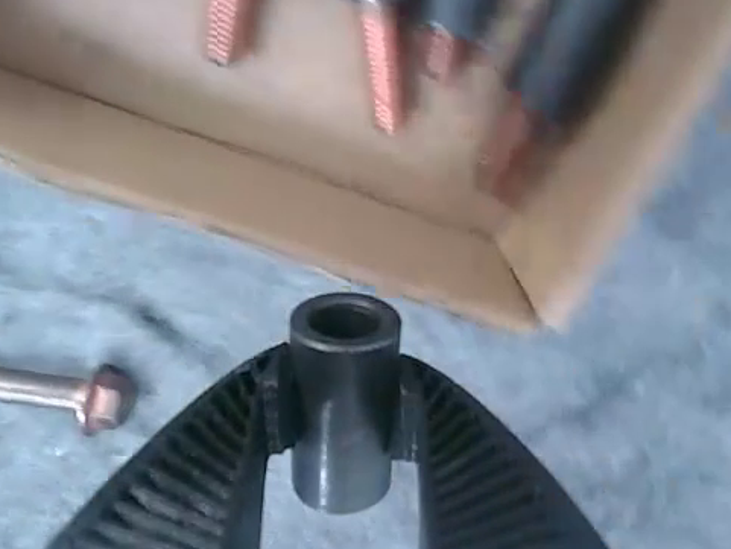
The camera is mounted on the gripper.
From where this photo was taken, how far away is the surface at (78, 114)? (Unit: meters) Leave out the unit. 0.163
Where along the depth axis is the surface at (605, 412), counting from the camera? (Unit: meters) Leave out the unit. 0.211
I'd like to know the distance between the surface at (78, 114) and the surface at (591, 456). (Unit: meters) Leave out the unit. 0.177
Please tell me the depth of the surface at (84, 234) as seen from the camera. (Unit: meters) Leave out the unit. 0.189
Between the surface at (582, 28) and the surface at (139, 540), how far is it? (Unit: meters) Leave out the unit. 0.131
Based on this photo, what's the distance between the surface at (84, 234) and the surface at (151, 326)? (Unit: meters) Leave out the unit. 0.032
